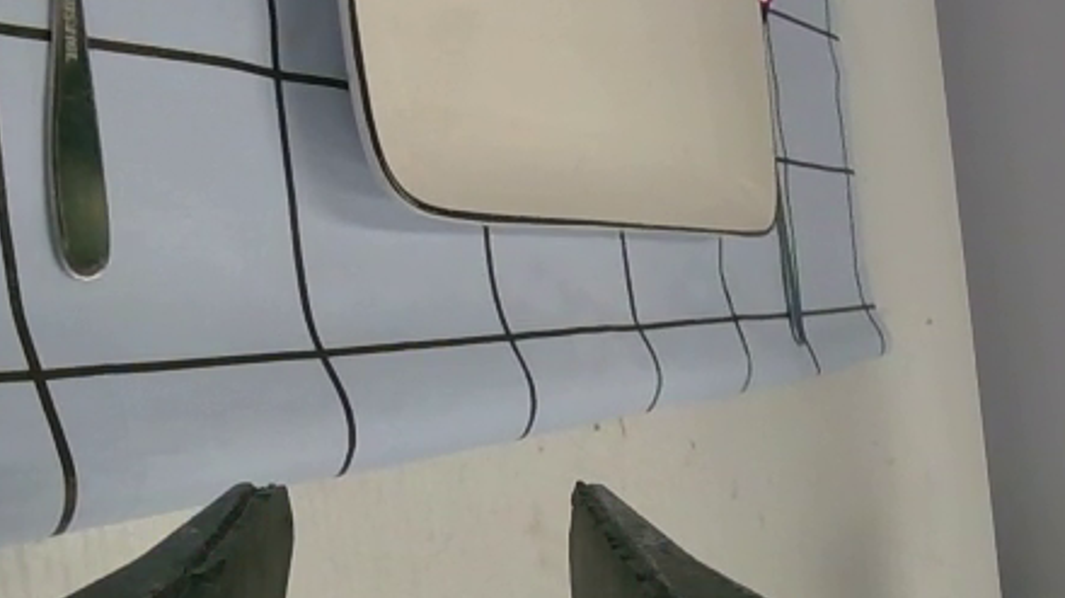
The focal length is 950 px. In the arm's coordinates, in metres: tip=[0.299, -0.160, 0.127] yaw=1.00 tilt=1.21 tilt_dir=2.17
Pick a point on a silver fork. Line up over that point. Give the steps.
Silver fork: at (76, 180)
Going straight down, the gripper lands at: (124, 516)
Error right in the picture: about -0.015 m
Error up in the picture: about 0.078 m
Picture right, in the arm's axes = (cos(yaw), sin(yaw)) = (cos(1.00), sin(1.00)) = (0.540, 0.841)
Picture up, in the arm's axes = (-sin(yaw), cos(yaw)) = (-0.841, 0.540)
Move = error right * picture right + error up * picture up = -0.015 * (0.540, 0.841) + 0.078 * (-0.841, 0.540) = (-0.074, 0.030) m
Target = tip + move = (0.299, -0.160) + (-0.074, 0.030) = (0.225, -0.130) m
Distance to move = sqrt((-0.074)^2 + 0.030^2) = 0.080 m
Lined up before the move (within 0.02 m)? 0.080 >= 0.02, so no
